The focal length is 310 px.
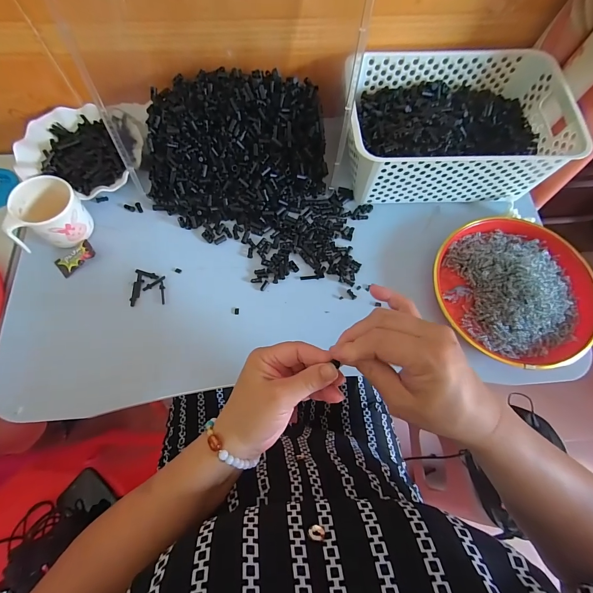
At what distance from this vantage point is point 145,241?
17.98 inches

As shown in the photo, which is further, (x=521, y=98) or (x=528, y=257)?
(x=521, y=98)

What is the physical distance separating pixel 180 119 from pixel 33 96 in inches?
10.82

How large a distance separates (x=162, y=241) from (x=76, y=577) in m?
0.38

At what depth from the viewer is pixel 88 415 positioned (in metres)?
0.37

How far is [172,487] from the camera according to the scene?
0.26 m

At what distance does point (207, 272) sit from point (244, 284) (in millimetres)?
58

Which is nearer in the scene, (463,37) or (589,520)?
(589,520)

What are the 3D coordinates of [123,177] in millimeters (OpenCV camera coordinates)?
(-269, -185, 472)

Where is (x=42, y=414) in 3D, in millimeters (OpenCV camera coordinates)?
(-311, 144, 366)

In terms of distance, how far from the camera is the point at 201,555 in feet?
0.66

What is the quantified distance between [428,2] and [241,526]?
652mm

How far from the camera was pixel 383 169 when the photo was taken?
423 millimetres

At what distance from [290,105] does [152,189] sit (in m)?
0.24

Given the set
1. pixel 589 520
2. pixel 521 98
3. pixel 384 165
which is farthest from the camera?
pixel 521 98

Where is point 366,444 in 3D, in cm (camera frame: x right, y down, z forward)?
(10.7, 22.9, 47.7)

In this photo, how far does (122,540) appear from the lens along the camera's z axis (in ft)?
0.83

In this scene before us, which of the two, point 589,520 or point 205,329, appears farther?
point 205,329

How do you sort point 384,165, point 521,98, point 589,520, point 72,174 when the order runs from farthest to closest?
point 521,98
point 72,174
point 384,165
point 589,520

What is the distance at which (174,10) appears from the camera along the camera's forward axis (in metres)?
0.41

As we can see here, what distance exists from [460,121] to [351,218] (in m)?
0.21

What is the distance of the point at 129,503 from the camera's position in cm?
26.3

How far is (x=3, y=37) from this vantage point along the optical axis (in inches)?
16.61
